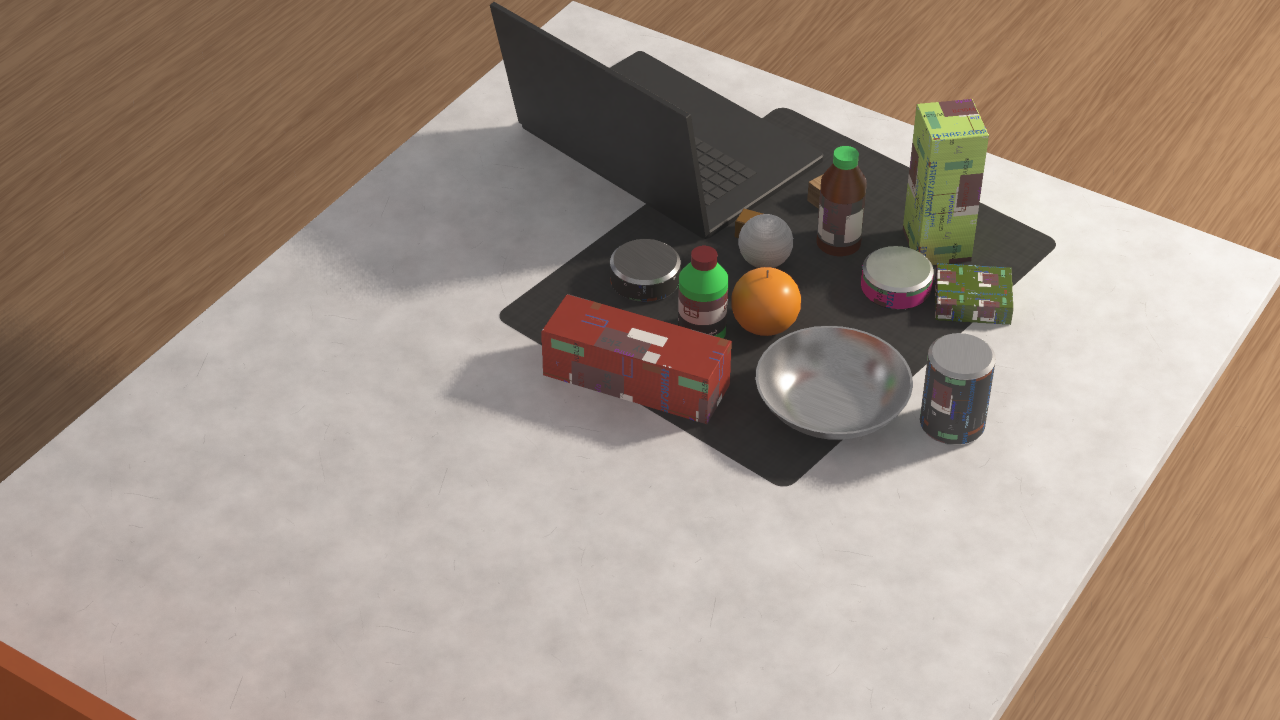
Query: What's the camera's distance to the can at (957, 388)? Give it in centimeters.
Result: 235 centimetres
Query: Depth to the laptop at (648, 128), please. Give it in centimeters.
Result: 259 centimetres
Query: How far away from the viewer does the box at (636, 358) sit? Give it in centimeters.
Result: 241 centimetres
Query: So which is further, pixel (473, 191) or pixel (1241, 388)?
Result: pixel (1241, 388)
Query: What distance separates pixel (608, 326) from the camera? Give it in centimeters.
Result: 245 centimetres
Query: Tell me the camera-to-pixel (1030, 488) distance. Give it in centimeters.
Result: 237 centimetres
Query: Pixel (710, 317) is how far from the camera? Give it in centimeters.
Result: 250 centimetres
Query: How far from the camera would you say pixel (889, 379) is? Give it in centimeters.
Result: 246 centimetres
